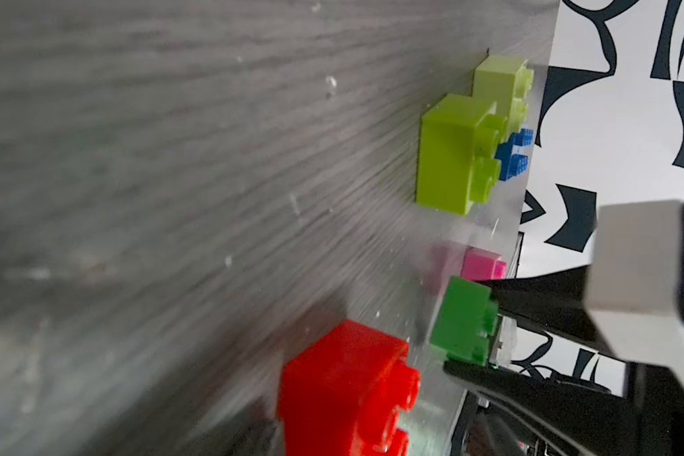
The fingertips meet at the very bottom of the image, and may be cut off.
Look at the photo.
end effector tip to the lego located at [350, 384] distance:
0.5 inches
